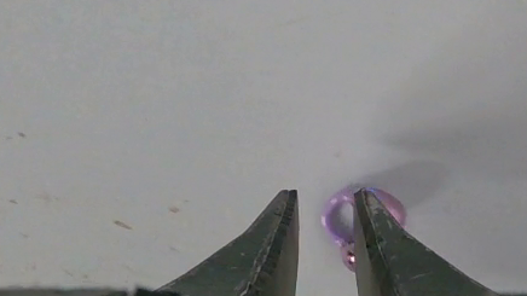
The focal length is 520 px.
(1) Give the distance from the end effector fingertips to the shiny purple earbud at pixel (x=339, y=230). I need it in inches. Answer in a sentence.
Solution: Right now, the shiny purple earbud at pixel (x=339, y=230) is 1.4 in from the gripper tips.
